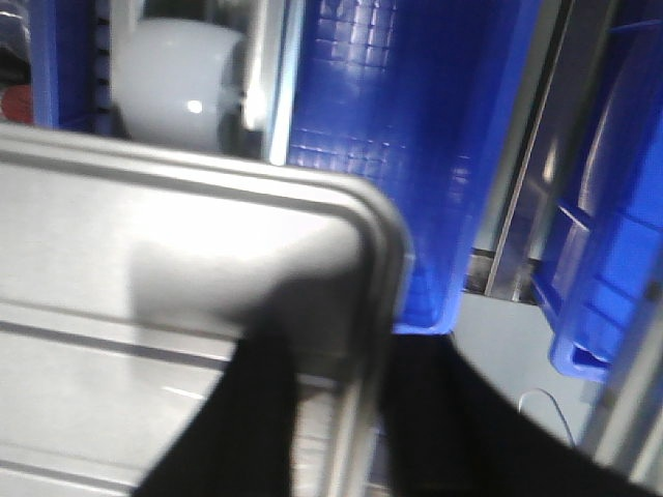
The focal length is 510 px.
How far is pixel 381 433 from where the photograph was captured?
0.325 ft

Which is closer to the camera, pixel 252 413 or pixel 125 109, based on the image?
pixel 252 413

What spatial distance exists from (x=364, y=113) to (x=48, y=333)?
0.522m

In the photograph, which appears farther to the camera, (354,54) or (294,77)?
(354,54)

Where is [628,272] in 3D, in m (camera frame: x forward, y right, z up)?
(0.429, 0.246, -0.034)

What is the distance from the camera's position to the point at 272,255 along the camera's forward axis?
110 mm

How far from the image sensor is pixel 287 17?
143 mm

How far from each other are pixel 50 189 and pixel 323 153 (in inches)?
20.74

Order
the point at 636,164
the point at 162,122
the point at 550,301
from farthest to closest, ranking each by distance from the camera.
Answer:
1. the point at 550,301
2. the point at 636,164
3. the point at 162,122

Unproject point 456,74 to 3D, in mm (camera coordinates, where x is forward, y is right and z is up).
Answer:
(583, 141, 178)

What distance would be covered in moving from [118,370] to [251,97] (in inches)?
3.00

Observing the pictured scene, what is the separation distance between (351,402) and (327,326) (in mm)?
18

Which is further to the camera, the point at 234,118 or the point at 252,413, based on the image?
the point at 234,118

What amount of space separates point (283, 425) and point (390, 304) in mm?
37

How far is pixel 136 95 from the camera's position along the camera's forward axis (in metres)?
0.120

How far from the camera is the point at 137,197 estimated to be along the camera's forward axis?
10.9cm

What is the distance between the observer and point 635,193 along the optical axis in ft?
1.348

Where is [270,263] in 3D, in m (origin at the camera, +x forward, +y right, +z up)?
(0.111, -0.013, -0.007)

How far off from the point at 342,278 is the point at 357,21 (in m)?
0.530

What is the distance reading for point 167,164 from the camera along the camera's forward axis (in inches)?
4.16

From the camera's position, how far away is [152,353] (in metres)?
0.126

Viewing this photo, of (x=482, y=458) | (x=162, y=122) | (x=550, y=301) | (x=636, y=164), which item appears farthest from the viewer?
(x=550, y=301)

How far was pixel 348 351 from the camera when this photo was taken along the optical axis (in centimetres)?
11.3
